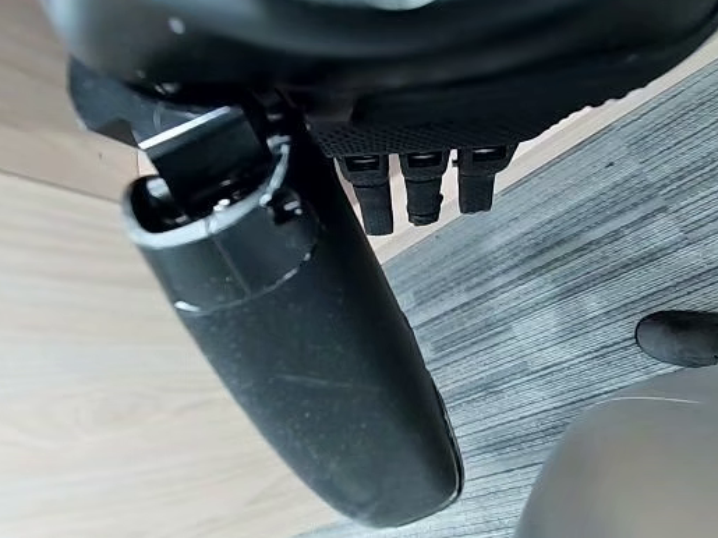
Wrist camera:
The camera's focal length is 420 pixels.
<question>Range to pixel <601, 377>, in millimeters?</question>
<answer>Estimated at 560 millimeters.</answer>
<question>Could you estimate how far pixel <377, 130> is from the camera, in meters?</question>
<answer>0.074 meters.</answer>
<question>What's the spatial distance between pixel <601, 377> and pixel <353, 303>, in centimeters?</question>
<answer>Approximately 60.0 centimeters.</answer>
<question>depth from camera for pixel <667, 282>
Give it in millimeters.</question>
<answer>Its depth is about 520 millimeters.</answer>
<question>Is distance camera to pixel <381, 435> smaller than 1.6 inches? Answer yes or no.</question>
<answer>no</answer>
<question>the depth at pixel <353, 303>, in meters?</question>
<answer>Approximately 0.072 meters.</answer>
